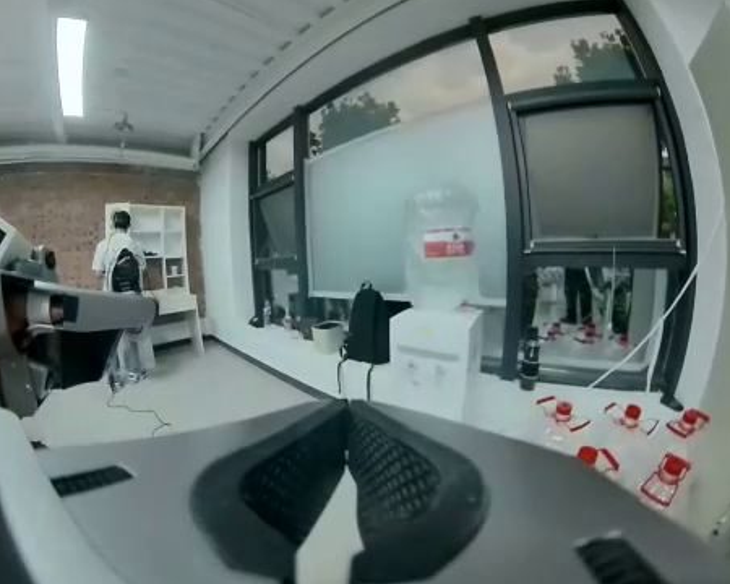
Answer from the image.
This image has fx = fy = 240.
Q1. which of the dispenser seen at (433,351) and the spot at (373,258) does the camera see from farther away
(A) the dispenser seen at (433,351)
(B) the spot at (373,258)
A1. B

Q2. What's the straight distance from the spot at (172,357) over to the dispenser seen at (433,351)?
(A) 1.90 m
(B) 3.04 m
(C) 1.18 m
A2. B

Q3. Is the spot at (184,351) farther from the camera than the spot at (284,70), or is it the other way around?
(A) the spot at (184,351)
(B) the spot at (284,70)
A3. A

